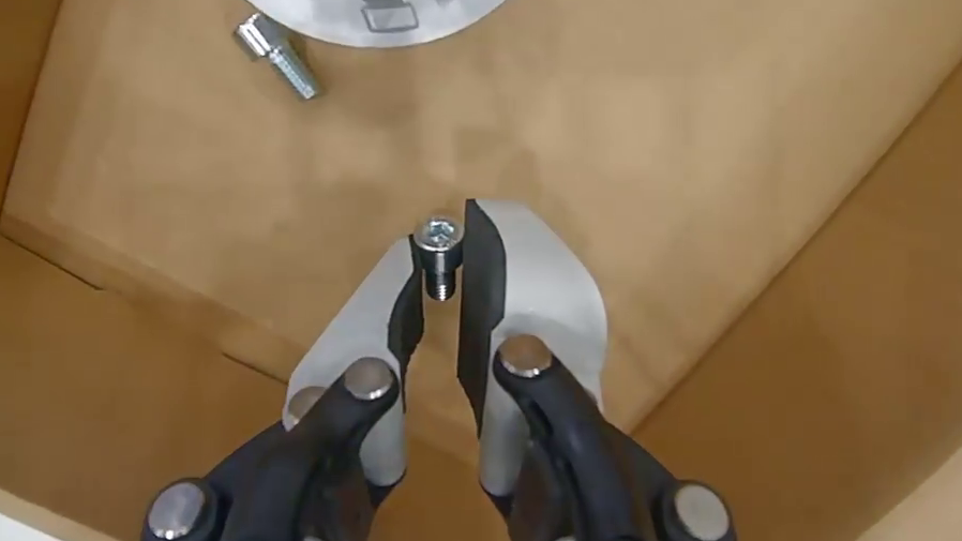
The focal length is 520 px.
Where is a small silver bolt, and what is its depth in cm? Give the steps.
Pixel: (438, 253)
Endpoints: (437, 215), (437, 301)
Span in the image = 301 − 215 = 86 px
Actual span ≈ 2.0 cm
Distance = focal length × actual span / span in the image = 520 × 2.0 / 86 = 12.1 cm
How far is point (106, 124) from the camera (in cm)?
13.7
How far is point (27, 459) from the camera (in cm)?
10.7
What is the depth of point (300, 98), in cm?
13.5
